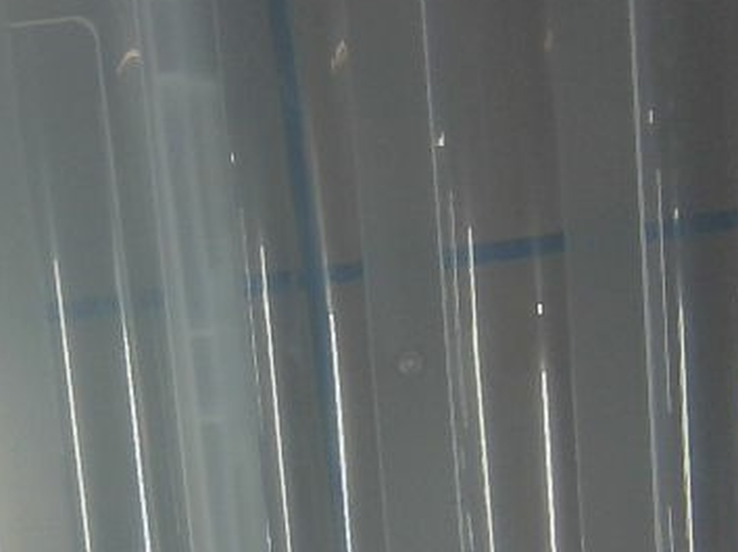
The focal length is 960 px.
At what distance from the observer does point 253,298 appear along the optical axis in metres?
0.47

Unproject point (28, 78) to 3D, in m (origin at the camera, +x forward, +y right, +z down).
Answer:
(0.448, -0.160, -0.094)

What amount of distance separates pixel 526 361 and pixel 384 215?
102mm

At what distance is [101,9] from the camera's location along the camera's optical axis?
0.45 metres

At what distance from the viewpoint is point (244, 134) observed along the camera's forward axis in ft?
1.53

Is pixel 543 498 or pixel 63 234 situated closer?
pixel 63 234

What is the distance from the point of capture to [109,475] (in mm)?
461

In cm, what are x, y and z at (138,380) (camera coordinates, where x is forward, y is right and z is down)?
(46.2, -11.3, 5.1)

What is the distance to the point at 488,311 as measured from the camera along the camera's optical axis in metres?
0.49

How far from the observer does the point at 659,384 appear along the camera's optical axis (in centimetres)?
50.2

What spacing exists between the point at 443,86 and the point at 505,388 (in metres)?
0.15

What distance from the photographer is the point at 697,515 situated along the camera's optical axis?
0.51 m

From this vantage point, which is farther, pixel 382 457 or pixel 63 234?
pixel 382 457

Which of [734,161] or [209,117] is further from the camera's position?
[734,161]

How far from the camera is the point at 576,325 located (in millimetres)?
494

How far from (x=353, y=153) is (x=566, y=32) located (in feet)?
0.39

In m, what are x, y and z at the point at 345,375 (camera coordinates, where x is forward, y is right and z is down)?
(0.479, -0.012, 0.050)

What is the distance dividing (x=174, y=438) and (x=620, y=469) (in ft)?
0.74

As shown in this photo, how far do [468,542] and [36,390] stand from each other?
230mm

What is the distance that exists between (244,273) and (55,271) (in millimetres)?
92

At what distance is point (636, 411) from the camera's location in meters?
0.50
